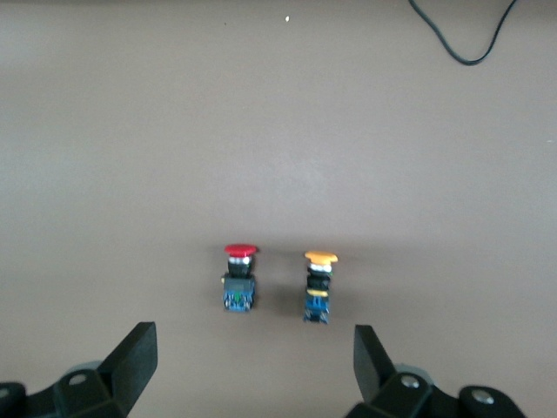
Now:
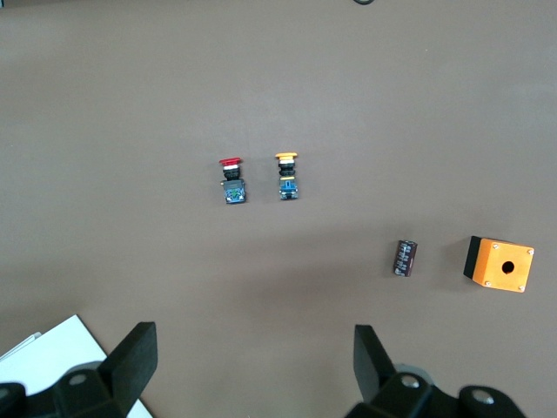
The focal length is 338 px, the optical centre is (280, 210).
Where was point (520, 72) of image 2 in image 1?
out of view
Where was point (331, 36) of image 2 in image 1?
[413, 99]
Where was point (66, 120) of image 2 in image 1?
[36, 153]
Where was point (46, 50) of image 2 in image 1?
[30, 60]
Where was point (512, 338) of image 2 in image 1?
out of view
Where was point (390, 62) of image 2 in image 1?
[493, 149]
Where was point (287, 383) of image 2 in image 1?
out of view
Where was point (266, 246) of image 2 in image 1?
[270, 376]
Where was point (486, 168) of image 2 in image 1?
out of view
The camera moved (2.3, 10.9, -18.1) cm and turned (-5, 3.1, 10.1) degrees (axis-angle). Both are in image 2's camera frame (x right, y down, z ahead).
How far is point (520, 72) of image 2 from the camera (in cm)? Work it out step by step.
Same point in image 1: out of view, so can't triangulate
Depth: about 58.4 cm
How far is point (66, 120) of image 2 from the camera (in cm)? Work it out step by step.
Same point in image 1: (36, 153)
Lens distortion: small
Without the rotation = (36, 153) rotated by (5, -3.1, -10.1) degrees = (-6, 167)
Shift in x = -6 - 66 = -72 px
Pixels from centre = -6 - 280 = -286 px
Depth = (focal length * move right - pixels from centre * move ahead) / shift = (338 * 2.3 - (-286) * (-18.1)) / (-72) = (777.4 - 5176.6) / (-72) = -4399.2 / (-72) = 61.1 cm
